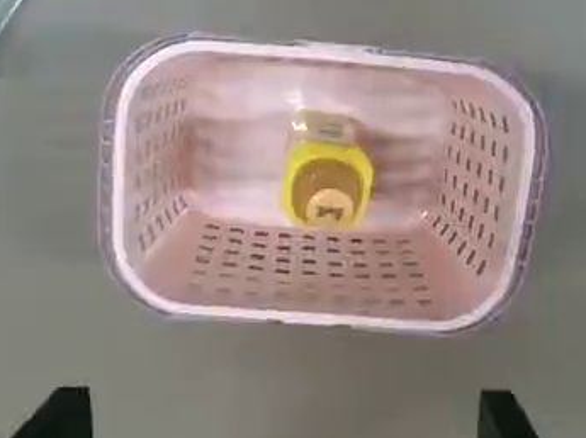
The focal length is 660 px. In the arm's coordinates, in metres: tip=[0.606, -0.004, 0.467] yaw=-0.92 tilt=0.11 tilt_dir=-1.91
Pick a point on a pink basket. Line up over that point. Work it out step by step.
Pink basket: pixel (197, 236)
Where the gripper would land: (292, 167)
Error right in the image ≈ -0.084 m
Error up in the image ≈ -0.083 m
Image right, in the arm's axes = (cos(yaw), sin(yaw)) = (cos(-0.92), sin(-0.92)) = (0.606, -0.796)
Image up, in the arm's axes = (-sin(yaw), cos(yaw)) = (0.796, 0.606)
Move = error right · image right + error up · image up = -0.084 · (0.606, -0.796) + (-0.083) · (0.796, 0.606) = (-0.117, 0.017) m
Target = tip + move = (0.606, -0.004) + (-0.117, 0.017) = (0.489, 0.013) m
Length of the move = √((-0.117)² + 0.017²) = 0.118 m
Lined up before moving (within 0.02 m)? 0.118 ≥ 0.02, so no
